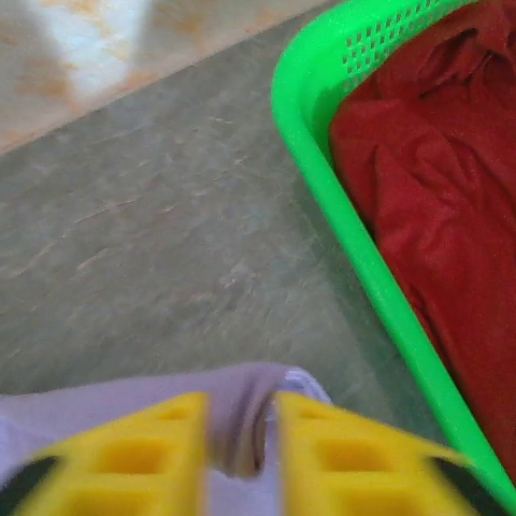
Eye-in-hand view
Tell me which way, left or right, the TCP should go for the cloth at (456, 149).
Right
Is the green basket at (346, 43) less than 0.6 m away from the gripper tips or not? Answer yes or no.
Yes
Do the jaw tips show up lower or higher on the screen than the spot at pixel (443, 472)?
Higher
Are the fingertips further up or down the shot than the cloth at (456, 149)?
Down
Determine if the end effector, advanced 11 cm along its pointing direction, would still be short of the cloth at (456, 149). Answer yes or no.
Yes
